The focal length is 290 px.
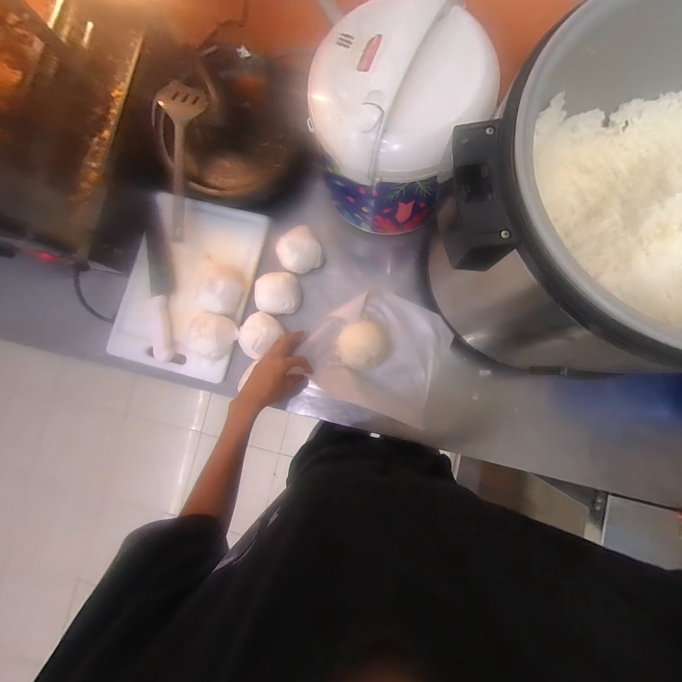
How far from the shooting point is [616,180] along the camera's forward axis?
1.339 ft

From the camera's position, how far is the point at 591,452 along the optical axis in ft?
1.74

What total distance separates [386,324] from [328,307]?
123mm

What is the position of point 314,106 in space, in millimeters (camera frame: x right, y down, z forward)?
(-36, -318, 395)

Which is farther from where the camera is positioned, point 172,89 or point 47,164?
point 172,89

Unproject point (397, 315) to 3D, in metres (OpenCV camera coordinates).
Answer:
(0.109, -0.049, 0.565)

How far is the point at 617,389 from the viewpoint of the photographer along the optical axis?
537 millimetres

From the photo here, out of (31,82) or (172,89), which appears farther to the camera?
(172,89)

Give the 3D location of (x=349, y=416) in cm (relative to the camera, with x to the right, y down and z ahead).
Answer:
(1.6, 14.2, 54.7)

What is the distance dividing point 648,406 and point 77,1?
1129mm

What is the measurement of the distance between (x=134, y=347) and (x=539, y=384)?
0.83 metres

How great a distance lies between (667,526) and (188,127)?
3.586ft

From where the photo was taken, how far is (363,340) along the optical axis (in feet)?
1.72

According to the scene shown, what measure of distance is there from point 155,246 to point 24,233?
196 millimetres

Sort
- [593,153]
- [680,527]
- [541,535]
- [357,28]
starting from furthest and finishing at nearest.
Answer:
[680,527], [593,153], [357,28], [541,535]

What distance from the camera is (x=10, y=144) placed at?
1.337 feet

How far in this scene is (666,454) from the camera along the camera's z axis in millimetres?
523

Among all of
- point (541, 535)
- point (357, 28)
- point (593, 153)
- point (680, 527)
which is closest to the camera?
point (541, 535)

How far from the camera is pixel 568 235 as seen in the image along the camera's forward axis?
406 mm

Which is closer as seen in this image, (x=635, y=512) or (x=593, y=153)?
(x=593, y=153)

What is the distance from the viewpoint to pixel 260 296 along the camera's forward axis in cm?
55.0

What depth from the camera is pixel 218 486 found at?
0.39 metres

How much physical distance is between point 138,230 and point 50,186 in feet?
0.45
